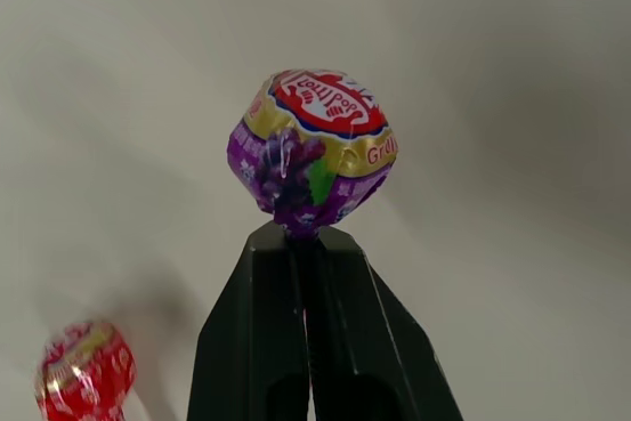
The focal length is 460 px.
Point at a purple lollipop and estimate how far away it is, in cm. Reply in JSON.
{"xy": [312, 146], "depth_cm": 7.4}
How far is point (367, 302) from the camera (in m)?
0.070
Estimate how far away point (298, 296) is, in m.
0.071
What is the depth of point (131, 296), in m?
0.155
